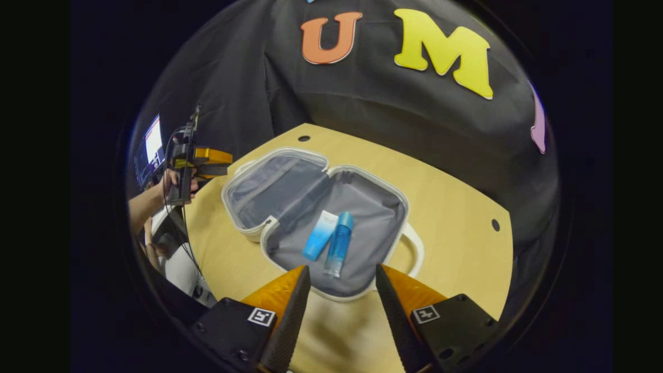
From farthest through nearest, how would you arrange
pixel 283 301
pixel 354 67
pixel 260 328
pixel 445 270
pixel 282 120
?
pixel 282 120 → pixel 354 67 → pixel 445 270 → pixel 283 301 → pixel 260 328

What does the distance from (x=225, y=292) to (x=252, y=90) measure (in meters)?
0.782

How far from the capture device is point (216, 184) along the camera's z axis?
51.9cm

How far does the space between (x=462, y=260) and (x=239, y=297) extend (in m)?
0.490

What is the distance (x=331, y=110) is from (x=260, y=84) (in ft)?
1.058

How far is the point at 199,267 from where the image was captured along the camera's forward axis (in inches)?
12.44

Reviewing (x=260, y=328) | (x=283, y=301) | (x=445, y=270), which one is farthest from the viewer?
(x=445, y=270)

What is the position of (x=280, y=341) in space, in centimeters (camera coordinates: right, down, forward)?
(-2.5, 8.0, 5.4)

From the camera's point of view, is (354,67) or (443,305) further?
(354,67)

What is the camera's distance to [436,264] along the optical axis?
31.9 cm

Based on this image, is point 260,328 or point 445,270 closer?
point 260,328

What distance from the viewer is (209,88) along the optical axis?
596 millimetres

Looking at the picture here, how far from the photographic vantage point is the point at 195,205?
0.458 meters

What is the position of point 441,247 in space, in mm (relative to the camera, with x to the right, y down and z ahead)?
(252, 152, 350)

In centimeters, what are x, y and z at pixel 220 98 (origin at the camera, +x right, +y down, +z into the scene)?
(-49.9, -46.8, 63.9)

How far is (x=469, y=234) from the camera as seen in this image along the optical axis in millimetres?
365

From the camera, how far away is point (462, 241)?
354 millimetres

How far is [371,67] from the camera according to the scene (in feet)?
1.678

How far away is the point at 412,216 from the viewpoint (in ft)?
1.396

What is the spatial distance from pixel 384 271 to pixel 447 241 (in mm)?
340

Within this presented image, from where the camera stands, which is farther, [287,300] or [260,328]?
[287,300]

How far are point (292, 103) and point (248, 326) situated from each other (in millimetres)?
775

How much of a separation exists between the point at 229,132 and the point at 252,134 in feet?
0.427
